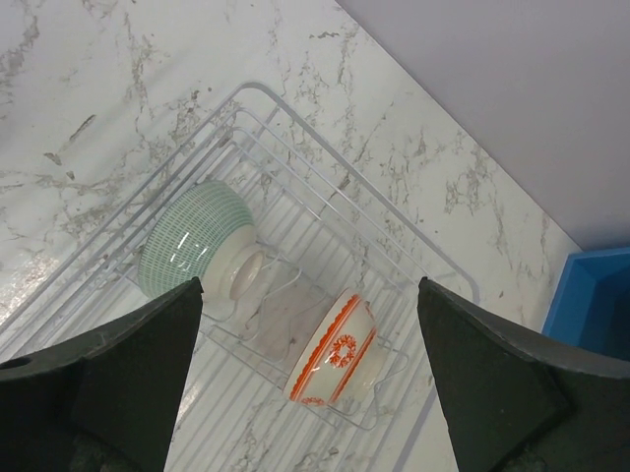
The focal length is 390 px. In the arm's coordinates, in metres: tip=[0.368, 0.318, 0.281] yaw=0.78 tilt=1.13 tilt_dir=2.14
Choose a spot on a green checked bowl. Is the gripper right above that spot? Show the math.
Green checked bowl: pixel (202, 238)
Where the gripper would land: (202, 311)
Gap right in the picture ≈ -0.022 m
Gap up in the picture ≈ 0.047 m
Picture right, in the arm's axes = (cos(yaw), sin(yaw)) = (cos(0.78), sin(0.78)) = (0.711, 0.703)
Picture up, in the arm's axes = (-sin(yaw), cos(yaw)) = (-0.703, 0.711)
Move = gap right × picture right + gap up × picture up = -0.022 × (0.711, 0.703) + 0.047 × (-0.703, 0.711) = (-0.049, 0.018) m
New position = tip + move = (0.368, 0.318) + (-0.049, 0.018) = (0.319, 0.336) m
Length of the move = √((-0.049)² + 0.018²) = 0.052 m
Lined up (within 0.02 m)? 0.052 ≥ 0.02, so no
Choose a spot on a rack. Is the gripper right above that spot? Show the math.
Rack: pixel (331, 231)
Where the gripper would land: (202, 311)
Gap right in the picture ≈ 0.143 m
Gap up in the picture ≈ 0.095 m
Picture right, in the arm's axes = (cos(yaw), sin(yaw)) = (cos(0.78), sin(0.78)) = (0.711, 0.703)
Picture up, in the arm's axes = (-sin(yaw), cos(yaw)) = (-0.703, 0.711)
Move = gap right × picture right + gap up × picture up = 0.143 × (0.711, 0.703) + 0.095 × (-0.703, 0.711) = (0.035, 0.168) m
New position = tip + move = (0.368, 0.318) + (0.035, 0.168) = (0.403, 0.486) m
Length of the move = √(0.035² + 0.168²) = 0.172 m
Lined up (within 0.02 m)? 0.172 ≥ 0.02, so no
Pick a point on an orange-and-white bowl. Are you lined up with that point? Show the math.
Orange-and-white bowl: pixel (342, 359)
Where the gripper would land: (202, 311)
Gap right in the picture ≈ 0.090 m
Gap up in the picture ≈ -0.040 m
Picture right, in the arm's axes = (cos(yaw), sin(yaw)) = (cos(0.78), sin(0.78)) = (0.711, 0.703)
Picture up, in the arm's axes = (-sin(yaw), cos(yaw)) = (-0.703, 0.711)
Move = gap right × picture right + gap up × picture up = 0.090 × (0.711, 0.703) + (-0.040) × (-0.703, 0.711) = (0.092, 0.035) m
New position = tip + move = (0.368, 0.318) + (0.092, 0.035) = (0.460, 0.353) m
Length of the move = √(0.092² + 0.035²) = 0.098 m
Lined up (within 0.02 m)? 0.098 ≥ 0.02, so no
